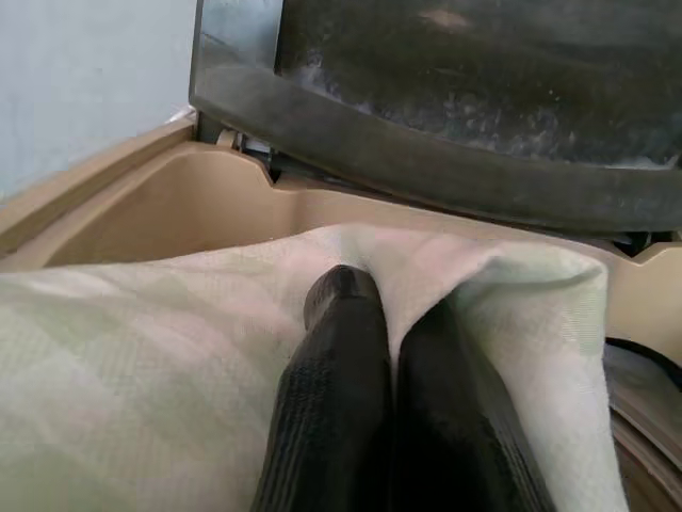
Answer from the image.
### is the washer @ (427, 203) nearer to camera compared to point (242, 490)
Nope.

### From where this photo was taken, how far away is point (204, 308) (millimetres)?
90 mm.

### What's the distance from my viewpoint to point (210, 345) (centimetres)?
8.0 cm.

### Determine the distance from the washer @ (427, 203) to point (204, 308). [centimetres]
25.3 cm.

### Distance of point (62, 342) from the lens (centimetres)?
6.9 cm.

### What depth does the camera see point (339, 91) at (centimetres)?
33.7 cm.

